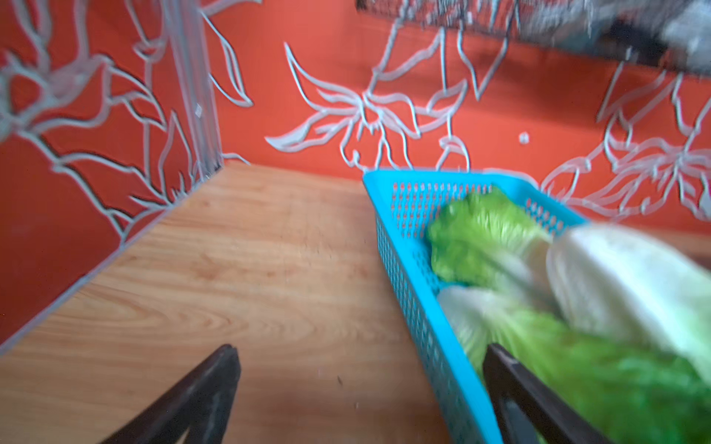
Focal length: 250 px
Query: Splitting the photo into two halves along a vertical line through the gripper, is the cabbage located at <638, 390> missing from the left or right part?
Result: left
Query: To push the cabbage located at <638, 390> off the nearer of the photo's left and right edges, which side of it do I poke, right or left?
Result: left
